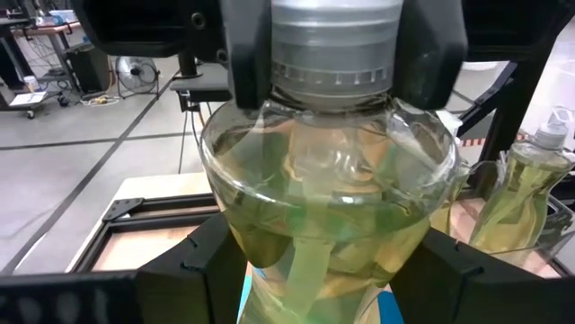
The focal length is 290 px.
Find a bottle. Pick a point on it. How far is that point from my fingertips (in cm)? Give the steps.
Where the fingertips would meet: at (316, 215), depth ≈ 11.0 cm
Bottle: at (330, 181), depth ≈ 5.9 cm
Forward = object depth − fingertip depth = 5.9 − 11.0 = -5.1 cm
Right of the fingertips ≈ -0.2 cm
Down from the fingertips ≈ -1.6 cm
Straight-line distance = √(forward² + right² + down²) = √((-5.1)² + (-0.2)² + (-1.6)²) = 5.3 cm
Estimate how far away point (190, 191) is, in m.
0.62
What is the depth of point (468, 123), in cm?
48.0
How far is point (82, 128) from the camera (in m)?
2.87
